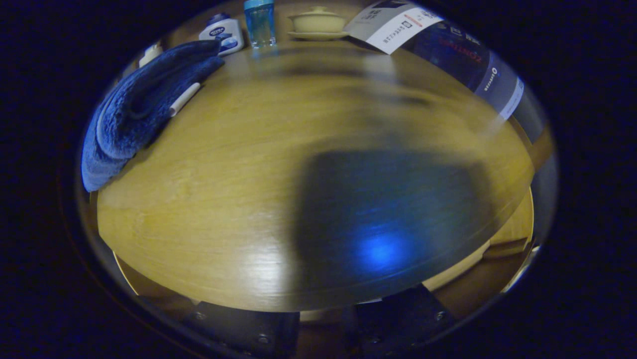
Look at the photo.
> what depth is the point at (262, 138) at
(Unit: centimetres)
5.6
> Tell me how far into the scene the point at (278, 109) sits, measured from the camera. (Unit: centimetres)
6.3
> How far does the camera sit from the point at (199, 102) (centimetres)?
6.9
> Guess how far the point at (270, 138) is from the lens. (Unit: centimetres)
5.6
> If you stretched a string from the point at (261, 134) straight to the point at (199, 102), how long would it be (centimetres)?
7.2
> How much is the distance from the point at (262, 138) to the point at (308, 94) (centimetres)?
3.6
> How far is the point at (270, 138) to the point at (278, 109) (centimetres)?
2.0
